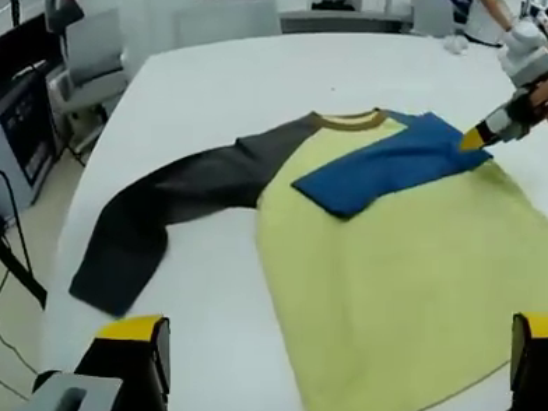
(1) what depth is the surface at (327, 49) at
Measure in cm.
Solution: Close to 82 centimetres.
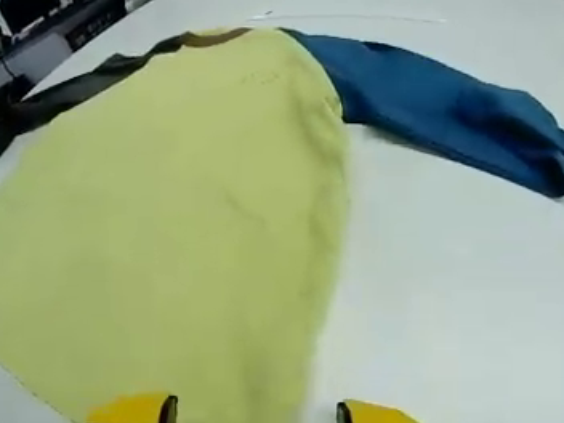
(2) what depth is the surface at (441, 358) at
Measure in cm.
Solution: Close to 12 centimetres.
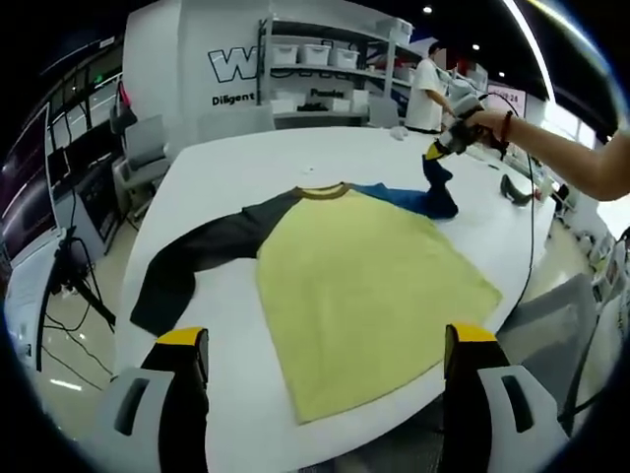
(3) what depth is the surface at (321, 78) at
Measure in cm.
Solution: Close to 226 centimetres.
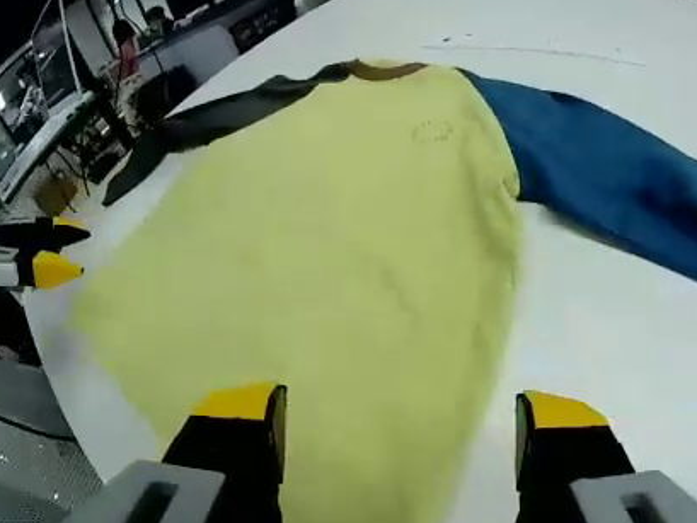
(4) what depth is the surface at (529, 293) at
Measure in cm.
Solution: Close to 17 centimetres.
